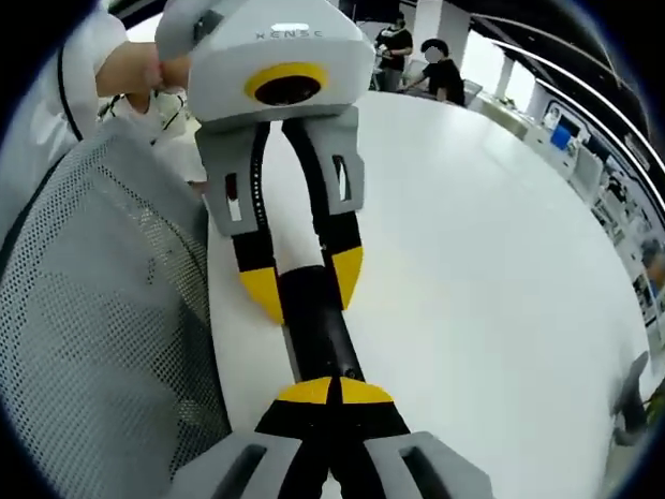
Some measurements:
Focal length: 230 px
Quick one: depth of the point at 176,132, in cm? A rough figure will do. Approximately 75 cm.
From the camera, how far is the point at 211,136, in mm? Roughly 96 mm from the viewpoint.
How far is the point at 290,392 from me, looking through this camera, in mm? About 80 mm from the camera.
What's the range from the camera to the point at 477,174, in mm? That's 327 mm.
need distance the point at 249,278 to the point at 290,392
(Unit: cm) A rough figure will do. It's about 7 cm.
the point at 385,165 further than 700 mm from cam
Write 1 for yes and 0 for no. 0
